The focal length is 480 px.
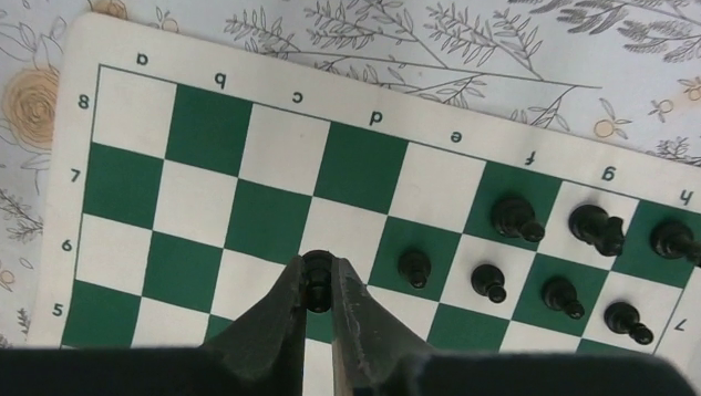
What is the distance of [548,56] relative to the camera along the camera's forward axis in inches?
8.58

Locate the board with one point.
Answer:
(204, 202)

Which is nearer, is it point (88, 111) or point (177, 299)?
point (88, 111)

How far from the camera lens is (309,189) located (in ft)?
0.752

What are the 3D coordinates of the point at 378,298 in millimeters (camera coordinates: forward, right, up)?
(240, 14, -50)

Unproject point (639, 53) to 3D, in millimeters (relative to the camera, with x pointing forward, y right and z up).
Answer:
(217, 127, 63)

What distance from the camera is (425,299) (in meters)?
0.240

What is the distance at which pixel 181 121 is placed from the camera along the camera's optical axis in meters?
0.223

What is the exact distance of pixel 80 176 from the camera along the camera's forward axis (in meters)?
0.229

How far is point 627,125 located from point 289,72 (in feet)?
0.509

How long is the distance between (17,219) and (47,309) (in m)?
0.050

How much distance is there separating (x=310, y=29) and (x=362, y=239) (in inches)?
3.97

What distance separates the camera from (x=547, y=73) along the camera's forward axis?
219 millimetres

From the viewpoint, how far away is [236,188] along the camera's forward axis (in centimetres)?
22.9

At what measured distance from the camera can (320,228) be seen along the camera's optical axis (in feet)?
0.765

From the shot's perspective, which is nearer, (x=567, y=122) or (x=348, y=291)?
(x=348, y=291)

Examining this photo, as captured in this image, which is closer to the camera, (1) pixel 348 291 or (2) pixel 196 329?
(1) pixel 348 291

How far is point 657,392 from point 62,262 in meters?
0.267
